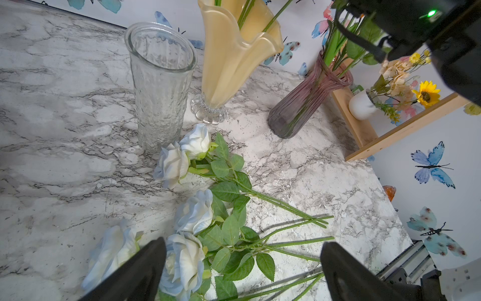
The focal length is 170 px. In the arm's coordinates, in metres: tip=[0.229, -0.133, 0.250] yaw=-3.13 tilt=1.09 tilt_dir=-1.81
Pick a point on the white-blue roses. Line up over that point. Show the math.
White-blue roses: pixel (193, 212)
Going straight down, the gripper lands at: (189, 258)
Error right in the image ≈ -0.001 m
Error up in the image ≈ 0.057 m
Image right, in the arm's axes = (cos(yaw), sin(yaw)) = (cos(-3.13), sin(-3.13)) = (-1.000, -0.012)
Image up, in the arm's axes = (-sin(yaw), cos(yaw)) = (0.012, -1.000)
Move = error right * image right + error up * image up = -0.001 * (-1.000, -0.012) + 0.057 * (0.012, -1.000) = (0.002, -0.057) m
Target = tip + move = (0.229, -0.133) + (0.002, -0.057) = (0.231, -0.190) m
Length of the move = sqrt(0.002^2 + (-0.057)^2) = 0.057 m
Lined up before moving (within 0.02 m)? 0.057 >= 0.02, so no
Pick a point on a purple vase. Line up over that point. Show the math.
Purple vase: pixel (304, 104)
Going straight down, the gripper lands at: (189, 258)
Error right in the image ≈ 0.214 m
Error up in the image ≈ 0.303 m
Image right, in the arm's axes = (cos(yaw), sin(yaw)) = (cos(-3.13), sin(-3.13)) = (-1.000, -0.012)
Image up, in the arm's axes = (-sin(yaw), cos(yaw)) = (0.012, -1.000)
Move = error right * image right + error up * image up = 0.214 * (-1.000, -0.012) + 0.303 * (0.012, -1.000) = (-0.210, -0.306) m
Target = tip + move = (0.229, -0.133) + (-0.210, -0.306) = (0.019, -0.439) m
Length of the move = sqrt((-0.210)^2 + (-0.306)^2) = 0.371 m
Lined up before moving (within 0.02 m)? 0.371 >= 0.02, so no
